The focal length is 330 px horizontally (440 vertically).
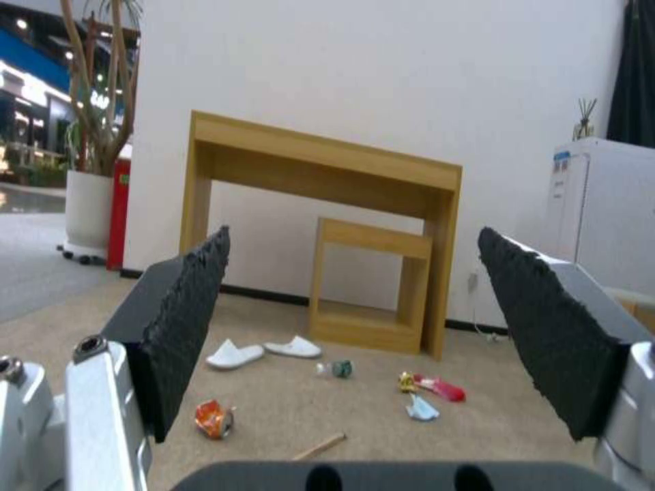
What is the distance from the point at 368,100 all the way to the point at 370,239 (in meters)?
0.903

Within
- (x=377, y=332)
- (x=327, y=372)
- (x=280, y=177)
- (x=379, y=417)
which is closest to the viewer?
(x=379, y=417)

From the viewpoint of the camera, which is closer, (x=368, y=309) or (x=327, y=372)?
(x=327, y=372)

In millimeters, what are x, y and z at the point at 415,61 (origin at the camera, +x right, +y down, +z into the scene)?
(608, -934, 2245)

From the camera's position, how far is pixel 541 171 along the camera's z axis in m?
2.373

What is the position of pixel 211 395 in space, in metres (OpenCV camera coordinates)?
(-0.362, 0.362, 1.041)

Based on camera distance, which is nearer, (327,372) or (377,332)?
(327,372)

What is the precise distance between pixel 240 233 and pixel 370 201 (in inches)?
34.30

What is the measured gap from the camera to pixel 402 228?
7.667 ft

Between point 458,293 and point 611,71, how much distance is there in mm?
1679

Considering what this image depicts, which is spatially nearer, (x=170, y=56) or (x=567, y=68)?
(x=170, y=56)

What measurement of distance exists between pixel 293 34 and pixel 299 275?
119.4 cm

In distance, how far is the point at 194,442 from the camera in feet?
2.752

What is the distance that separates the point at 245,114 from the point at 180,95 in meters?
0.414

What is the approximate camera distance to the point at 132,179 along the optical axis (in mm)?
2089

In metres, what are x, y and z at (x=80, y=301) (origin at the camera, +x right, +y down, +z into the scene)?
(-1.206, 0.213, 1.613)

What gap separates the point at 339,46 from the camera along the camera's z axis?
2.189 m

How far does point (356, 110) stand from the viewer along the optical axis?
2.219 metres

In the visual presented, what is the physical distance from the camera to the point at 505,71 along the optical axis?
2.315 metres

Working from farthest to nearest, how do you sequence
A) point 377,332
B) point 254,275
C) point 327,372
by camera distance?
point 254,275
point 377,332
point 327,372

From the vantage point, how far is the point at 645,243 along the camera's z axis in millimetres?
1797

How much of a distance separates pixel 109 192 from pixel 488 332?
2754 mm

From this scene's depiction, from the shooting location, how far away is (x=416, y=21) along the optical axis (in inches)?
87.98
